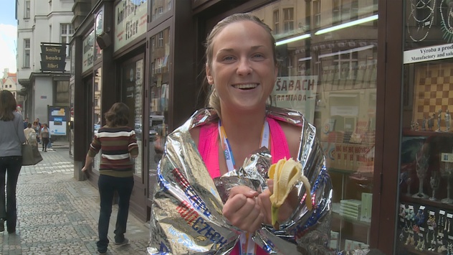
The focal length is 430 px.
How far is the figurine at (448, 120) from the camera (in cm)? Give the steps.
Edges: (448, 109), (447, 131)
True span: about 13.9 cm
Span in pixels = sqrt((448 - 447)^2 + (131 - 109)^2) = 22 px
Distance = focal length * true span / span in pixels = 430 * 13.9 / 22 = 271.7 cm
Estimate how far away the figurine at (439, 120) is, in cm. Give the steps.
Edges: (439, 109), (438, 131)
True span: about 13.9 cm
Span in pixels = sqrt((439 - 438)^2 + (131 - 109)^2) = 22 px
Distance = focal length * true span / span in pixels = 430 * 13.9 / 22 = 271.7 cm
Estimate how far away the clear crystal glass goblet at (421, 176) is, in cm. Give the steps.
Edges: (421, 150), (420, 198)
True span: about 31.0 cm
Span in pixels = sqrt((421 - 420)^2 + (198 - 150)^2) = 48 px
Distance = focal length * true span / span in pixels = 430 * 31.0 / 48 = 277.7 cm
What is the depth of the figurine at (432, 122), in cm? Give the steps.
Edges: (432, 113), (429, 130)
True span: about 11.2 cm
Span in pixels = sqrt((432 - 429)^2 + (130 - 113)^2) = 17 px
Distance = focal length * true span / span in pixels = 430 * 11.2 / 17 = 283.3 cm
